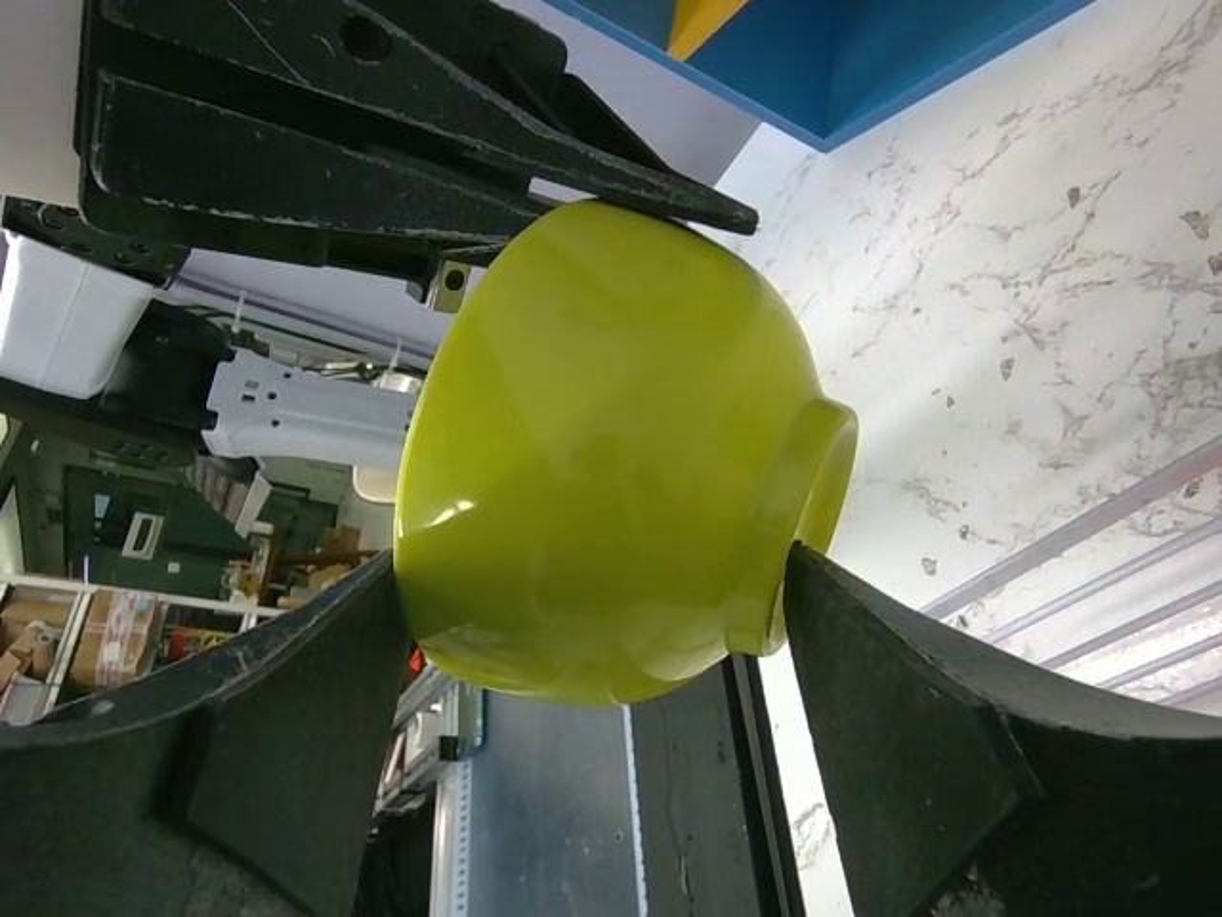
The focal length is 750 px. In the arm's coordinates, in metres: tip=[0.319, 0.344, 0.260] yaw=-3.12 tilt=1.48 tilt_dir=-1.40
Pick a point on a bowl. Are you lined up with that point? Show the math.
Bowl: at (594, 461)
Spot straight below the gripper: (598, 564)
Error right in the picture ≈ 0.033 m
Error up in the picture ≈ 0.000 m
Picture right, in the arm's axes = (cos(yaw), sin(yaw)) = (cos(-3.12), sin(-3.12)) = (-1.000, -0.022)
Picture up, in the arm's axes = (-sin(yaw), cos(yaw)) = (0.022, -1.000)
Move = error right * picture right + error up * picture up = 0.033 * (-1.000, -0.022) + 0.000 * (0.022, -1.000) = (-0.033, -0.001) m
New position = tip + move = (0.319, 0.344) + (-0.033, -0.001) = (0.286, 0.343) m
Length of the move = sqrt((-0.033)^2 + (-0.001)^2) = 0.033 m
Lined up (within 0.02 m)? 0.033 >= 0.02, so no
